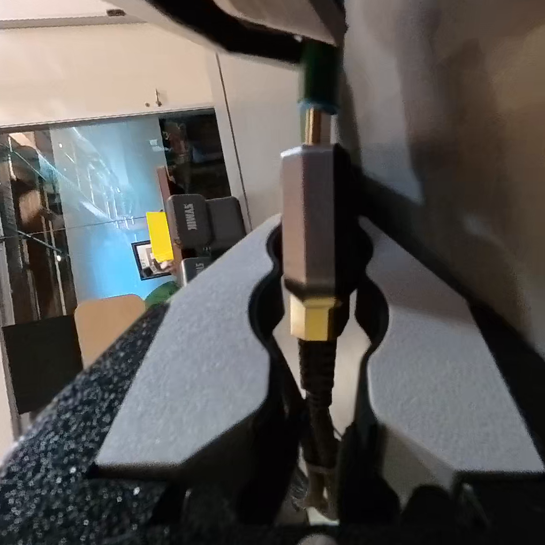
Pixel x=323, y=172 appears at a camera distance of 4 inches.
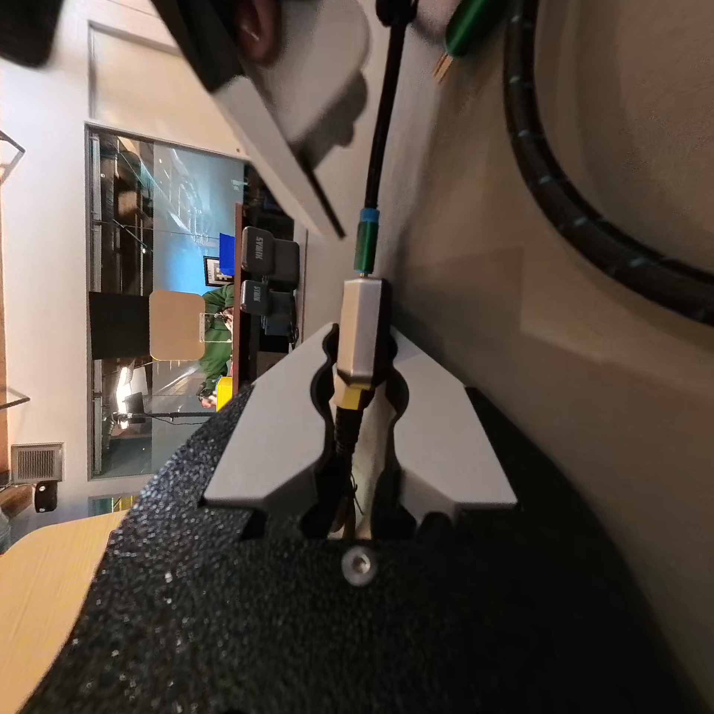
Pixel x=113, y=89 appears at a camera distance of 122 inches.
